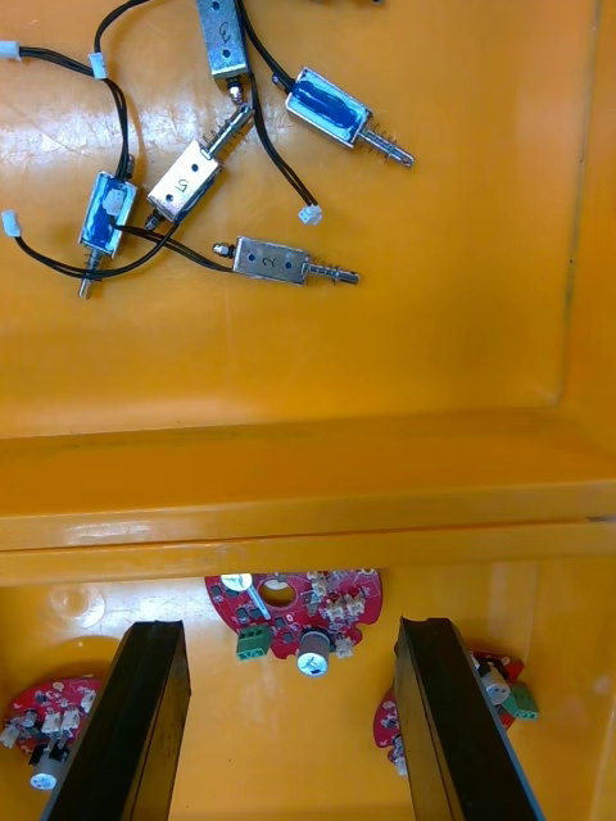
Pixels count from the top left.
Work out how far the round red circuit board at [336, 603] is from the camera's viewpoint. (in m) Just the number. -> 0.253
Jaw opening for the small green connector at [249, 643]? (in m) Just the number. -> 0.017
